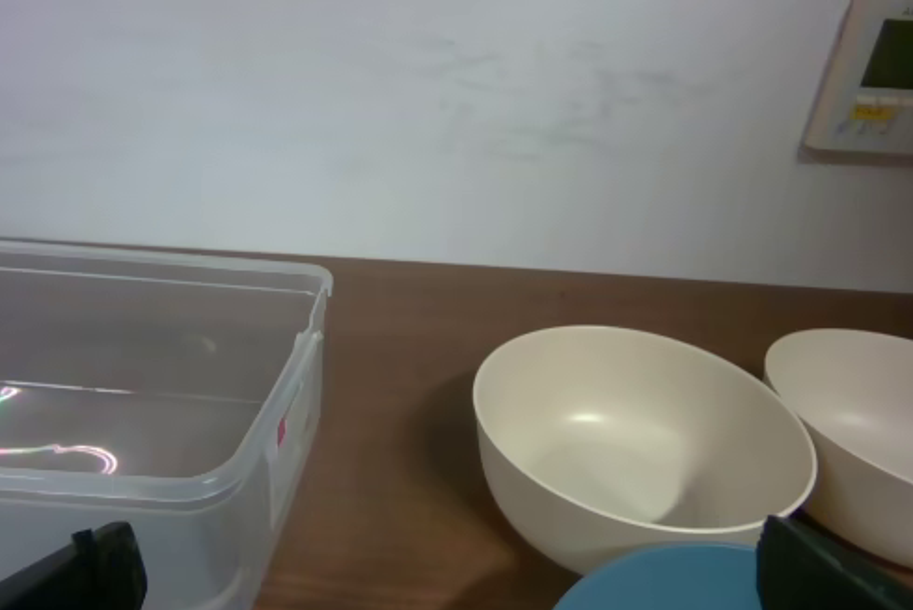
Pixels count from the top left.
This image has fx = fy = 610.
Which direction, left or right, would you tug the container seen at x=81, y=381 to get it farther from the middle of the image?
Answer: Left.
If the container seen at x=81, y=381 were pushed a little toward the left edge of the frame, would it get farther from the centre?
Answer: Yes.
